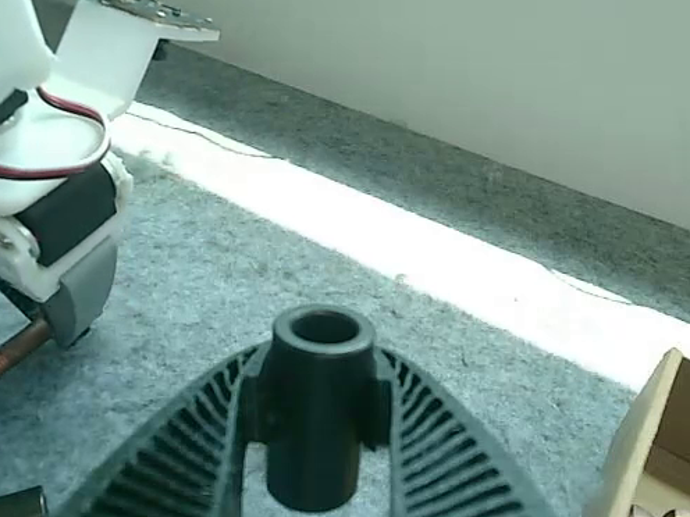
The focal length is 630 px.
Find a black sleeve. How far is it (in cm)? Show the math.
Pixel: (312, 423)
Edge pixels: (319, 306), (319, 512)
Size in the image = 512 - 306 = 206 px
True size: about 4.1 cm
Distance = focal length * true size / size in the image = 630 * 4.1 / 206 = 12.5 cm
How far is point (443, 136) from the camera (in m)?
0.49
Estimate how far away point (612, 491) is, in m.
0.21
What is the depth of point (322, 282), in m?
0.33
